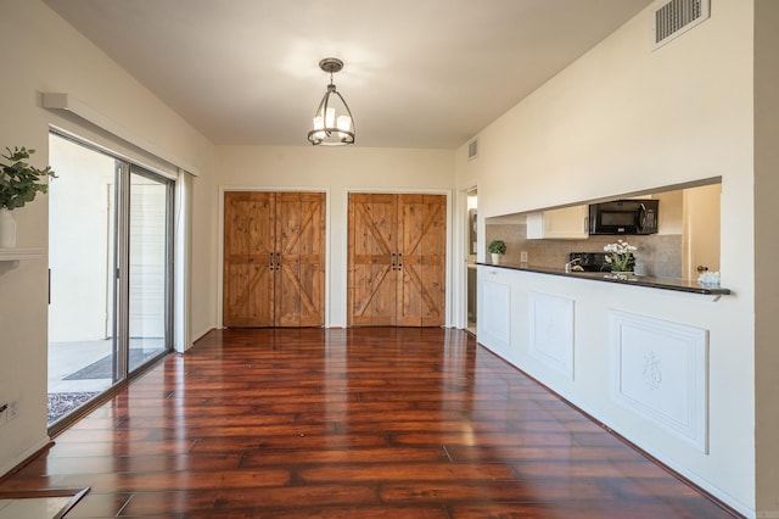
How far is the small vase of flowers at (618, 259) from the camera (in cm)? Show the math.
Endpoints: (620, 239), (620, 273)
Actual size ≈ 25.5 cm
Apparent size = 273 − 239 = 34 px
Focal length ≈ 400 px
Distance from the camera = focal length × actual size / apparent size = 400 × 25.5 / 34 = 300.0 cm
